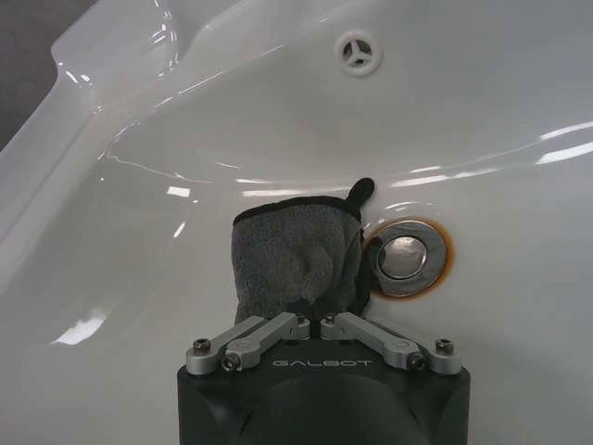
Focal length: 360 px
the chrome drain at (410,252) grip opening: 0.05 meters
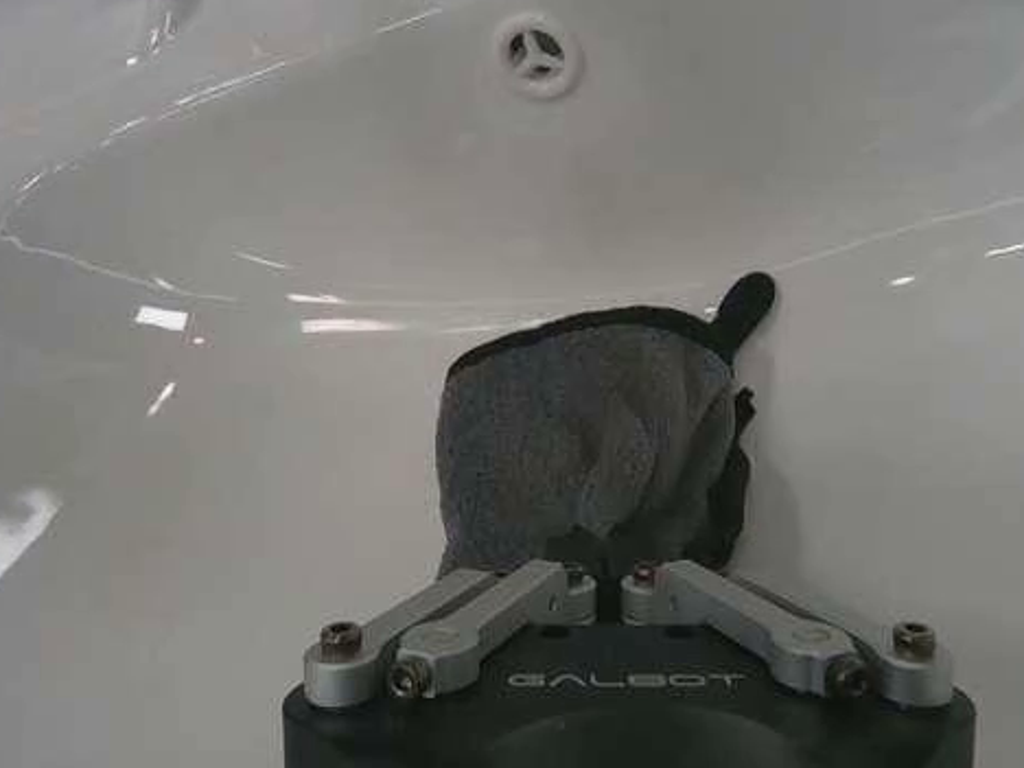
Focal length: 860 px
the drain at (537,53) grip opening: 0.03 meters
